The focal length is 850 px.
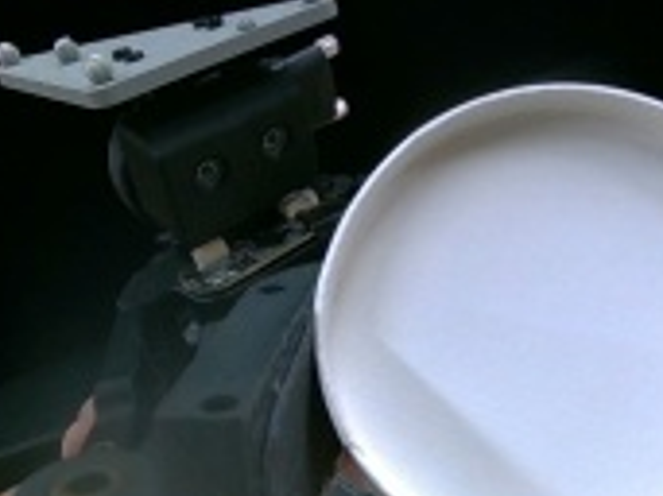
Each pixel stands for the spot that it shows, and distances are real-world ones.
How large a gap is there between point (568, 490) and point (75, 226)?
1.20 meters

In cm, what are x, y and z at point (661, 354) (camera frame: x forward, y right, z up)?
(7.7, 3.2, -1.0)

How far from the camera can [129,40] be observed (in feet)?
0.70

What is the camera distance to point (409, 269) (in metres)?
0.08

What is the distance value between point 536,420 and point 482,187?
23 millimetres

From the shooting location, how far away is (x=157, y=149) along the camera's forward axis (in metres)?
0.19

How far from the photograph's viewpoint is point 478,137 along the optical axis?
8.3cm

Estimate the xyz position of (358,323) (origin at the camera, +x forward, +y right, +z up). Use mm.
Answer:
(81, 3, -7)

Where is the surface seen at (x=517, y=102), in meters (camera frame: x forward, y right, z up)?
(0.082, 0.018, 0.014)

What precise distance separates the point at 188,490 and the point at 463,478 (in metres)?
0.03

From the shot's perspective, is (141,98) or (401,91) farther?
(401,91)

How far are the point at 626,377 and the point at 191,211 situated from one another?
142mm

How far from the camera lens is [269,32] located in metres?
0.20

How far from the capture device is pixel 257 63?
0.21 m

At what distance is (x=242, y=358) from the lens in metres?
0.08

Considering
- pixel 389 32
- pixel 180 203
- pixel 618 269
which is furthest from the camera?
pixel 389 32

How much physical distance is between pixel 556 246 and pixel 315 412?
0.03 metres

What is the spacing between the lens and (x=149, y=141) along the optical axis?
196mm

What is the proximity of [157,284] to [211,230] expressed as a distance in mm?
23

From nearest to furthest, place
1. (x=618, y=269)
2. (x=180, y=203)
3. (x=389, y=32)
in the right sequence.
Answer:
(x=618, y=269), (x=180, y=203), (x=389, y=32)

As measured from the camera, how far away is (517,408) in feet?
0.25

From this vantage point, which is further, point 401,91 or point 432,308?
point 401,91

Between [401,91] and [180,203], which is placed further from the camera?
[401,91]
